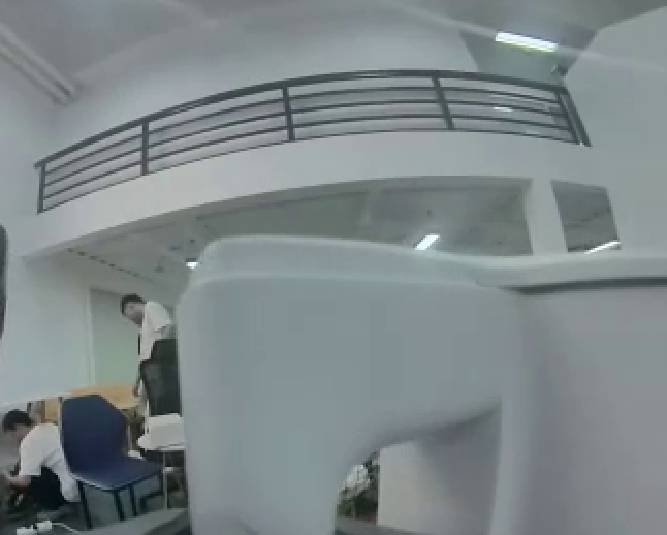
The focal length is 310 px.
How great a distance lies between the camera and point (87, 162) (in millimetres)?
2997

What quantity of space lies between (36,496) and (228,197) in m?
2.828

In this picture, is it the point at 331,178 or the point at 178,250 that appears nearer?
the point at 331,178

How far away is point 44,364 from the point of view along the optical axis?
2.630 meters

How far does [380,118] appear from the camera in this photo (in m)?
3.127

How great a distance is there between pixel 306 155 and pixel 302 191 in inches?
12.44

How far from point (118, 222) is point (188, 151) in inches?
39.62

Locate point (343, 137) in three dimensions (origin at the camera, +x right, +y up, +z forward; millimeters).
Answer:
(116, 1164, 2899)

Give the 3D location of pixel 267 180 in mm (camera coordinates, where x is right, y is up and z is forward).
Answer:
(-559, 784, 2811)

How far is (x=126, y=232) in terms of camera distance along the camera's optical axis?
9.483ft

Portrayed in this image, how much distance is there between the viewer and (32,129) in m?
2.883

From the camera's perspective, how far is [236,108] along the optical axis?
3.119m

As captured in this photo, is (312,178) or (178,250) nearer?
(312,178)

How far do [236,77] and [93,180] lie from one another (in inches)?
75.84

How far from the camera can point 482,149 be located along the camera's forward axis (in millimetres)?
2918

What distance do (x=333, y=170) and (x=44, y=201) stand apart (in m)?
3.400

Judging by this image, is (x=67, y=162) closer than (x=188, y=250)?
Yes

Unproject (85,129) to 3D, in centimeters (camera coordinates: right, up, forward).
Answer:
(-282.5, 191.3, 311.1)

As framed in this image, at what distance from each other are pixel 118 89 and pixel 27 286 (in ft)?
8.675

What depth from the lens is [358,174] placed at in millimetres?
2835

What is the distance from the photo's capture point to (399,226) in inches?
170.03
